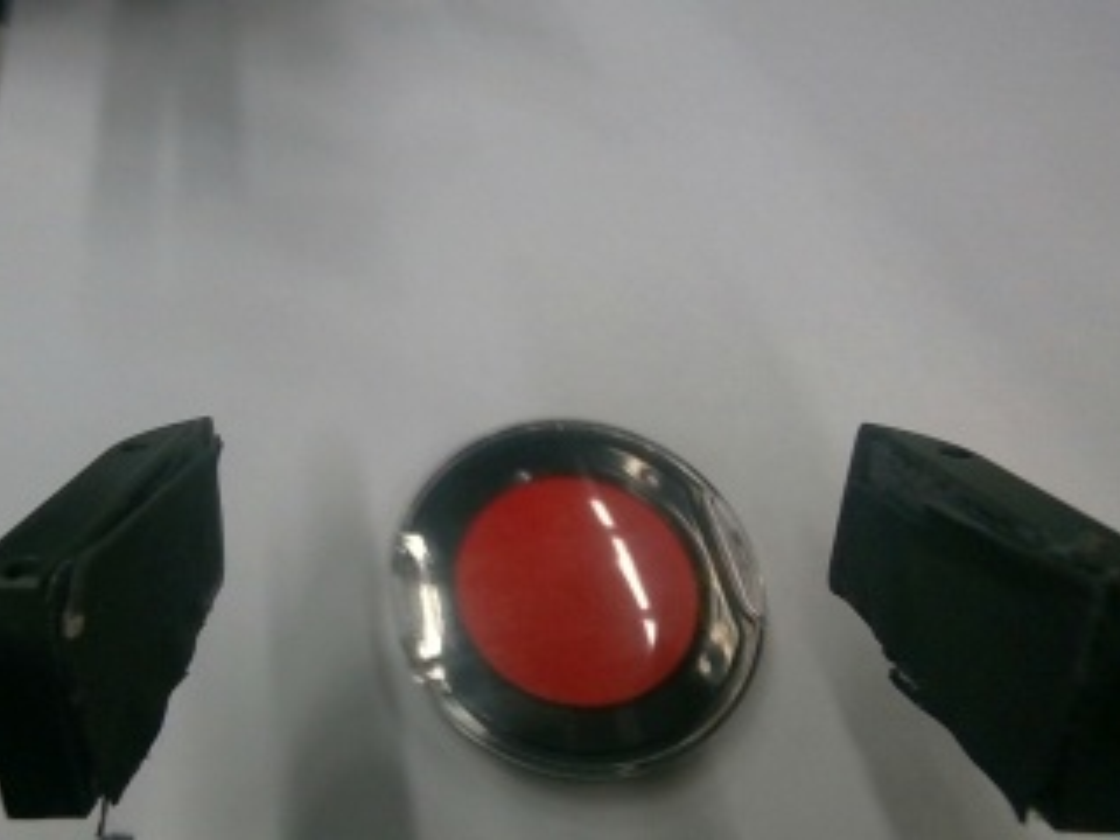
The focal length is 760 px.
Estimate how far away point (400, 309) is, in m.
0.170
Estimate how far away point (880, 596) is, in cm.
8.6
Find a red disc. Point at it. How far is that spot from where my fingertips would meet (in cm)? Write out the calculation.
Where the fingertips would meet: pixel (510, 463), depth ≈ 11.2 cm
Red disc: pixel (579, 582), depth ≈ 12.5 cm
Ahead = object depth - fingertip depth = 12.5 - 11.2 = 1.3 cm
Right of the fingertips ≈ 1.2 cm
Down from the fingertips ≈ 2.0 cm
Distance = sqrt(ahead^2 + right^2 + down^2) = sqrt(1.3^2 + 1.2^2 + 2.0^2) = 2.7 cm
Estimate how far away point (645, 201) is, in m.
0.191
